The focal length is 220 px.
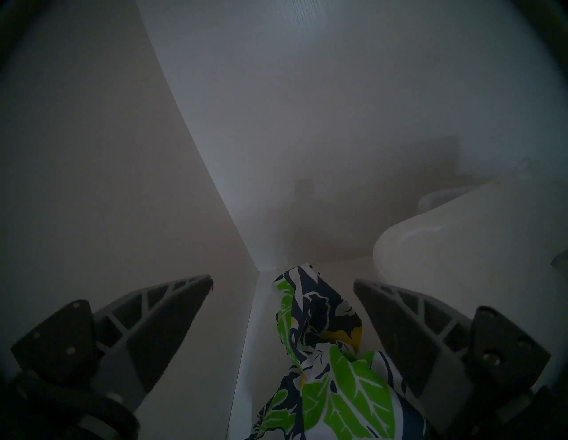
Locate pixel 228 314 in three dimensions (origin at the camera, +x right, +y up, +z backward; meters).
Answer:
(-0.102, -0.183, -0.400)

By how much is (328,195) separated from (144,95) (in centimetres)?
36.1

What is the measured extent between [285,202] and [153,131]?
0.275 metres

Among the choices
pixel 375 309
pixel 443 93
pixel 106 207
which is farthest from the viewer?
pixel 443 93

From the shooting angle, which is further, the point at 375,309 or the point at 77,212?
the point at 77,212

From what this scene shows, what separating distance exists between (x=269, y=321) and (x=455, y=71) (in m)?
0.594

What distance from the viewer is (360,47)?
0.290 metres

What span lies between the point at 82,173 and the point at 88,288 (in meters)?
0.108

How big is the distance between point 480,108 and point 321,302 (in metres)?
0.438

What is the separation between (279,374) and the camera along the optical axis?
36.6 cm

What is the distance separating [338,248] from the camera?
525 millimetres

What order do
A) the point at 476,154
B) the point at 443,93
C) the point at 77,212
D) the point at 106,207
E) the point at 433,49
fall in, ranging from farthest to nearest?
the point at 476,154
the point at 443,93
the point at 433,49
the point at 106,207
the point at 77,212

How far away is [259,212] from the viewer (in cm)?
48.0

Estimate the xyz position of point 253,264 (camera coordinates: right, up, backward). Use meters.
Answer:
(-0.077, -0.120, -0.569)

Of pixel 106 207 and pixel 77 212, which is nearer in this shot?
pixel 77 212

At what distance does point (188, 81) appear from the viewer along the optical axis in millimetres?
331

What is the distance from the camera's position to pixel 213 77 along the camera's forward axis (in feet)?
1.078

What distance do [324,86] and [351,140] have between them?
0.335 ft

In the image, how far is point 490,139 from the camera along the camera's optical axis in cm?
34.4

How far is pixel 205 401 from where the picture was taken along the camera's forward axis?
276mm

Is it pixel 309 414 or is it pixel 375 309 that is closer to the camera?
pixel 375 309

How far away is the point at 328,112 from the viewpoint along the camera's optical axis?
0.352 m

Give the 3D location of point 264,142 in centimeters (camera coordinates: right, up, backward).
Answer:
(-3.3, 13.9, -38.9)
